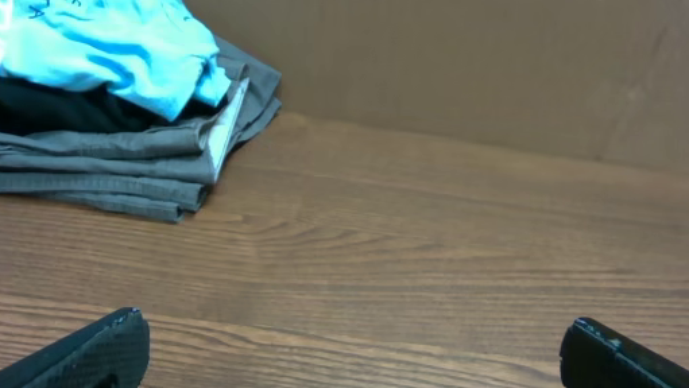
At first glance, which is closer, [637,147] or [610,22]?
[610,22]

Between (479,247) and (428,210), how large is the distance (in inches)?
2.60

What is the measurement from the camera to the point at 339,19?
21.08 inches

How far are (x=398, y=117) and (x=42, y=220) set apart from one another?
0.423 metres

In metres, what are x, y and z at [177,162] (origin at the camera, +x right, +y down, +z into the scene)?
(-0.144, -0.028, 0.381)

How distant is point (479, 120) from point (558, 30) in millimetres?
149

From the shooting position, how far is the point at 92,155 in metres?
0.367

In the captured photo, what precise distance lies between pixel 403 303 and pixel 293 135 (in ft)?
0.954

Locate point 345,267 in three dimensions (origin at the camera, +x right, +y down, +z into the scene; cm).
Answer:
(0.1, 6.0, 36.4)

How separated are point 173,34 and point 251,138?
0.150 meters

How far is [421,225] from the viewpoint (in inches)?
16.91

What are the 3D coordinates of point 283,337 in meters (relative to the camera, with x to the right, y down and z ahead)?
(-0.040, 0.096, 0.298)

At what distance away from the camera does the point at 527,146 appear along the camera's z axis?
0.621m

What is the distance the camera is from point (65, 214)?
36.9 centimetres

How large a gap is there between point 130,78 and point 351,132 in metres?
0.286

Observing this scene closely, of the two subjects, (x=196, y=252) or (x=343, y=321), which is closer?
(x=343, y=321)

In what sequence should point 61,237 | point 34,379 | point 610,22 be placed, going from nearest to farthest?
point 34,379, point 61,237, point 610,22

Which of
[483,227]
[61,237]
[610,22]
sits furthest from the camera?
[610,22]

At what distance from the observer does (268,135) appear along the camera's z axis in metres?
0.546

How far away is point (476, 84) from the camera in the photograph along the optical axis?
0.574 metres

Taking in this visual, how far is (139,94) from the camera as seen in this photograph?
0.368 m

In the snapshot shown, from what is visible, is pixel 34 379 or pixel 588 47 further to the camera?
pixel 588 47

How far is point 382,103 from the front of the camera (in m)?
0.596
